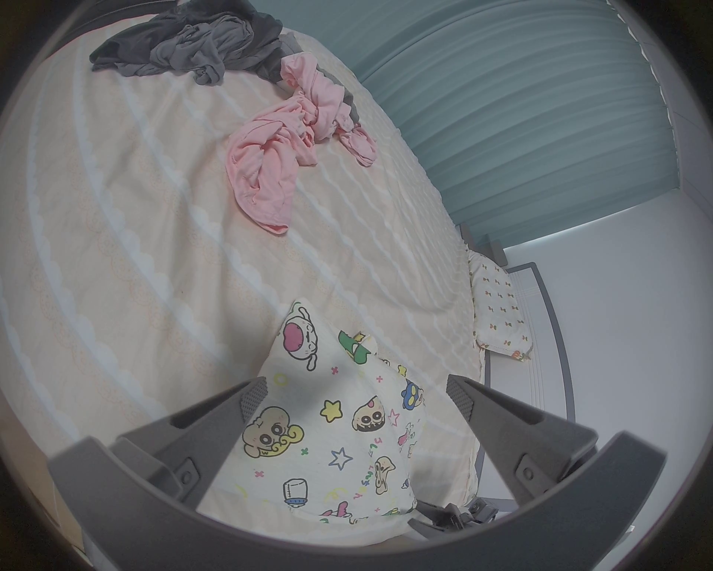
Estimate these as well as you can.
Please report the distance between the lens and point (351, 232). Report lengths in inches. 12.4 inches
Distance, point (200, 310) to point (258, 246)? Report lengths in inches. 3.6 inches
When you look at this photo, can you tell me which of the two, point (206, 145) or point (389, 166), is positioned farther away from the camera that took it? point (389, 166)
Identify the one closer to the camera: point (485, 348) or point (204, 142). point (204, 142)
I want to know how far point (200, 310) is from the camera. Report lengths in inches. 5.5 inches
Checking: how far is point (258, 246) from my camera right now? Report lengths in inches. 7.7 inches
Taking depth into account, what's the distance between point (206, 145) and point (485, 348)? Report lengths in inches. 45.4 inches
